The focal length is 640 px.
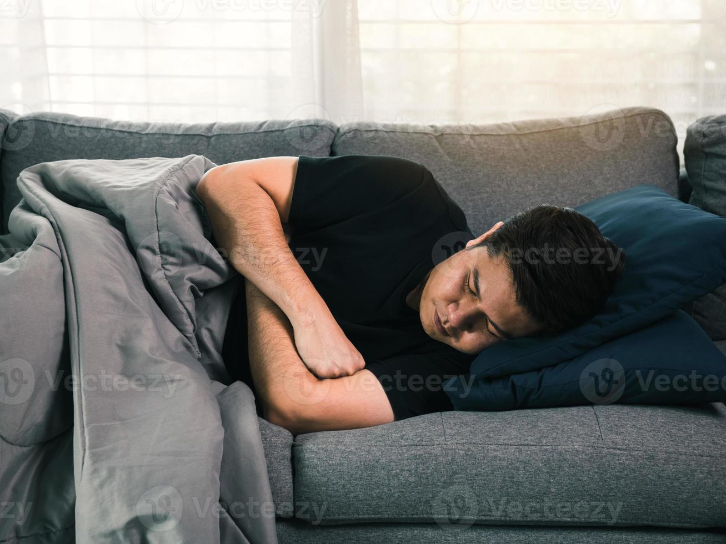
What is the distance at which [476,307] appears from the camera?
133 cm

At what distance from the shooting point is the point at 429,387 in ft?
4.37

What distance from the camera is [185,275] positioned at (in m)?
1.23

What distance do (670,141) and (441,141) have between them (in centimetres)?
65

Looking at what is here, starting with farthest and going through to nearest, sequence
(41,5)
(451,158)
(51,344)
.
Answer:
(41,5), (451,158), (51,344)

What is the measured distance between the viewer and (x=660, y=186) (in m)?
1.80

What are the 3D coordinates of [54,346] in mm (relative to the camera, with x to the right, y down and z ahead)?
(-495, 119, 1016)

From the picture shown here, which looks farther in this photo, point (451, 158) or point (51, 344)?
point (451, 158)

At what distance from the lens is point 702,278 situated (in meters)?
1.24

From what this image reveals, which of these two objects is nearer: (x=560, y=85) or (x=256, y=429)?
(x=256, y=429)

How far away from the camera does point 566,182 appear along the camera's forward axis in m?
1.77

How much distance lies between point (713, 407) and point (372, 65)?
1.68 meters

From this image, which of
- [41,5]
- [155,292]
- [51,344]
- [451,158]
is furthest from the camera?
[41,5]

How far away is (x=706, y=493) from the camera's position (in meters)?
1.10

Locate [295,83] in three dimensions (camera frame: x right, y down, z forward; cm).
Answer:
(-26, -71, 241)

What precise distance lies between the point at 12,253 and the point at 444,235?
36.6 inches

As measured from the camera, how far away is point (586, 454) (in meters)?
1.10

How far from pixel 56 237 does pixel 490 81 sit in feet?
5.89

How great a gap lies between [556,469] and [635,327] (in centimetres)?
34

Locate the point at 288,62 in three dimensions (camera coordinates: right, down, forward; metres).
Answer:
(-0.28, -0.80, 2.43)

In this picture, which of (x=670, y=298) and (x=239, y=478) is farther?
(x=670, y=298)

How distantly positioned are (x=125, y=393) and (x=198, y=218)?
18.3 inches

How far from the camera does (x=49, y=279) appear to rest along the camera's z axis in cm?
104
